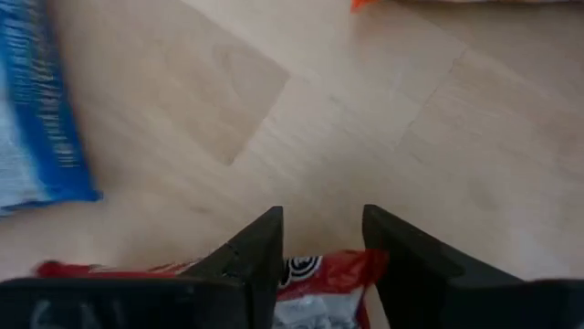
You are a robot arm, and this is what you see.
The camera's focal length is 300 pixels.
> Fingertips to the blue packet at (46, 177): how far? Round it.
The gap is 4 in.
